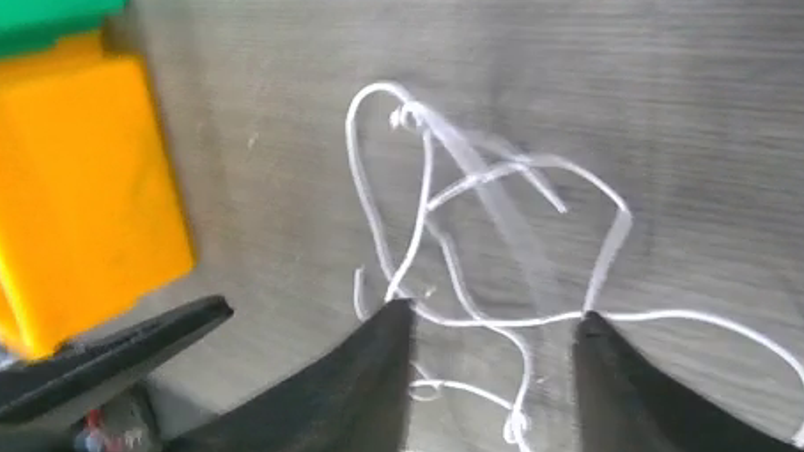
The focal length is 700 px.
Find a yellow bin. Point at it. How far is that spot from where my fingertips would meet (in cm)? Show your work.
Where the fingertips would meet: pixel (490, 322), depth ≈ 14.9 cm
Yellow bin: pixel (54, 169), depth ≈ 26.5 cm
Ahead = object depth - fingertip depth = 26.5 - 14.9 = 11.6 cm
Right of the fingertips ≈ -17.1 cm
Down from the fingertips ≈ -4.5 cm
Distance = √(ahead² + right² + down²) = √(11.6² + (-17.1)² + (-4.5)²) = 21.1 cm
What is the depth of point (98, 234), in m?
0.28
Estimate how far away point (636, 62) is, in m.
0.16
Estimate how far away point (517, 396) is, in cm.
23.8
